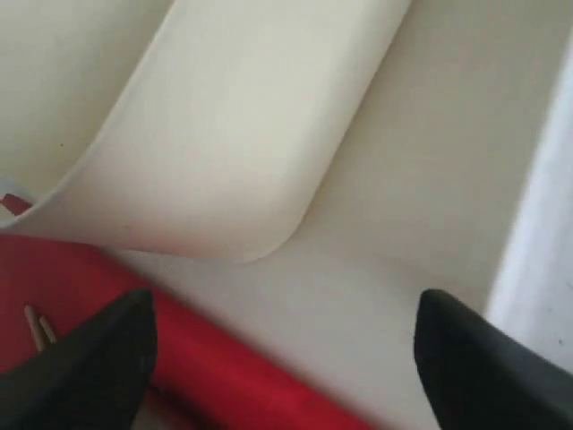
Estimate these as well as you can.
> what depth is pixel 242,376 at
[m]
0.226 m
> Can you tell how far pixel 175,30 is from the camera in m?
0.124 m
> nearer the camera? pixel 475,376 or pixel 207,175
Pixel 475,376
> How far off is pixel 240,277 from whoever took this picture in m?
0.256 m
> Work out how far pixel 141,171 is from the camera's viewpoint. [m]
0.136 m
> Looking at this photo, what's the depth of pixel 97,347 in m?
0.085 m
